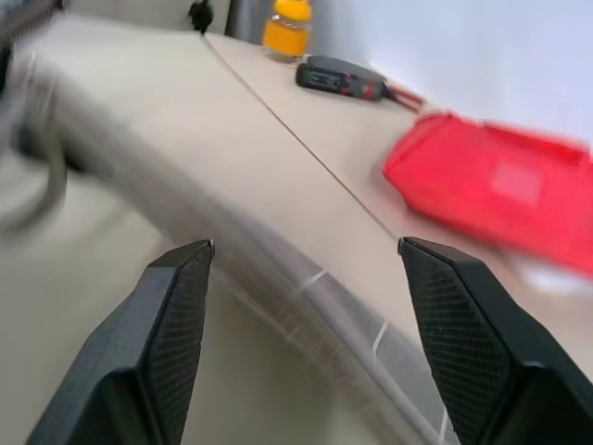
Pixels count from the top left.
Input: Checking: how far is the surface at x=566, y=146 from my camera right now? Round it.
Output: 43 centimetres, roughly.
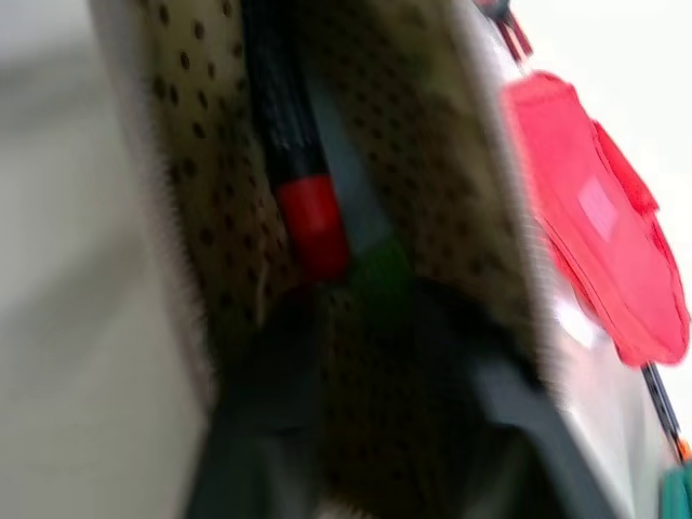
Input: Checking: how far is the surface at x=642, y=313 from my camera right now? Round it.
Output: 32 centimetres, roughly.
